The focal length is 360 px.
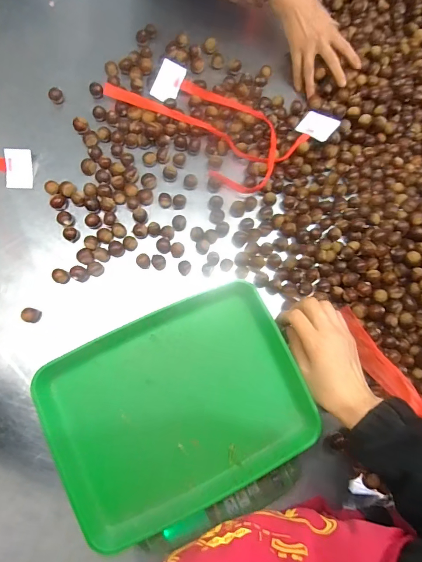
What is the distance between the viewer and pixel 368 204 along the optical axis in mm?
592

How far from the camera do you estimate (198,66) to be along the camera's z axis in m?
0.624

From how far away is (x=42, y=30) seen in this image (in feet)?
2.073

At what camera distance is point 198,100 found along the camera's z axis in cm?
61.1

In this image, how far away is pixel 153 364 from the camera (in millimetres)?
444

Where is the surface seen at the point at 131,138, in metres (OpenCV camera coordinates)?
(-0.131, -0.234, 0.589)

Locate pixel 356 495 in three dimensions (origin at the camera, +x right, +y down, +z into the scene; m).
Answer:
(0.206, 0.304, 0.511)

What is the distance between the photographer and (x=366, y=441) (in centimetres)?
37.7

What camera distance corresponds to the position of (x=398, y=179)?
0.595 m

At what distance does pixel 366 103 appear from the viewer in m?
0.603

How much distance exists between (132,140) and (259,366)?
41.3 cm

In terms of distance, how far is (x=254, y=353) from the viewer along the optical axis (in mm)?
446

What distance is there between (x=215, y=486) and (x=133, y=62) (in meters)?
0.660

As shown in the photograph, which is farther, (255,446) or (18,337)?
(18,337)

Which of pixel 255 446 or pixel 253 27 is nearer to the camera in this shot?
pixel 255 446

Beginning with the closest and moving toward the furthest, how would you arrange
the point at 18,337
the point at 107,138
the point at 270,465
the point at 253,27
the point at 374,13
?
the point at 270,465, the point at 18,337, the point at 107,138, the point at 374,13, the point at 253,27

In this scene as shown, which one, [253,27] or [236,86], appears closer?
[236,86]

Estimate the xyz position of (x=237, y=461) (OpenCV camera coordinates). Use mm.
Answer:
(32, 212, 424)

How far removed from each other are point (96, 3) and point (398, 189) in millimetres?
636

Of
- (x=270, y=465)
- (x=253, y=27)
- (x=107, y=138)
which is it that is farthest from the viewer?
(x=253, y=27)

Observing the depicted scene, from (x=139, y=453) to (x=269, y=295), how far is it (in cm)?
29.6

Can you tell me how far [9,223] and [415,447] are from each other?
608mm

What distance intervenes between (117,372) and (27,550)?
0.272 metres
